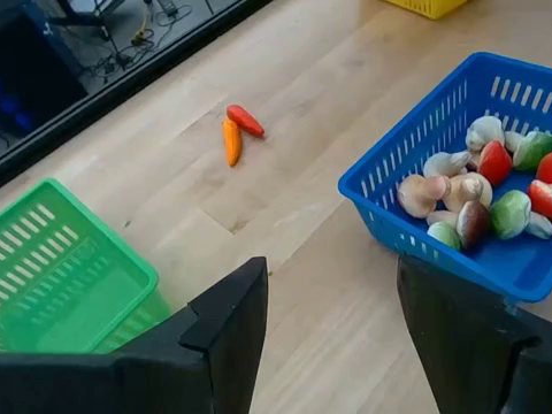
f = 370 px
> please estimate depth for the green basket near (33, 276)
About 29.4 centimeters from the camera.
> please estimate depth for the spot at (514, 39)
About 33.9 centimeters from the camera.
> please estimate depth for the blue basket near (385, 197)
About 24.3 centimeters from the camera.
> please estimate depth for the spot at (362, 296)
About 22.6 centimeters from the camera.
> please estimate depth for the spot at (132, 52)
About 256.1 centimeters from the camera.
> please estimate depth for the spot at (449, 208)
About 23.3 centimeters from the camera.
